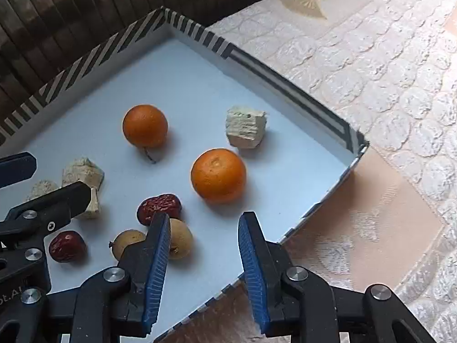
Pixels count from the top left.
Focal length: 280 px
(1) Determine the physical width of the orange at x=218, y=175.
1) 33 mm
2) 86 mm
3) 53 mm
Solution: 1
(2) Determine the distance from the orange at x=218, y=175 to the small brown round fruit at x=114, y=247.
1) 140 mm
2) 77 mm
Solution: 2
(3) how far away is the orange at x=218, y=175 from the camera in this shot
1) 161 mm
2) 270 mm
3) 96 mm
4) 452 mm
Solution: 1
